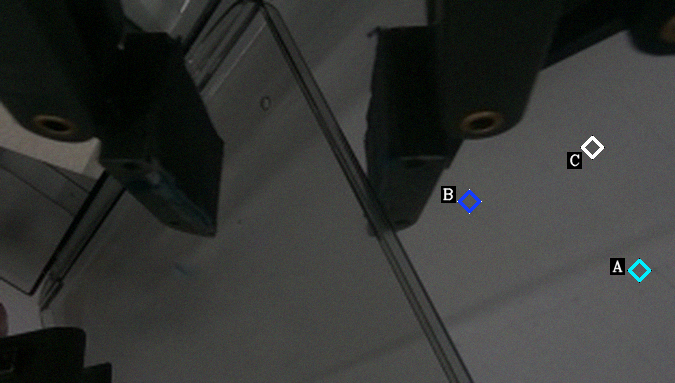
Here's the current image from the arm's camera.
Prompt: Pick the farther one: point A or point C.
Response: point A

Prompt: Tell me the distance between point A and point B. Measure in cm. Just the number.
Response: 6.7

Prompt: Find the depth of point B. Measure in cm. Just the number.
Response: 17.3

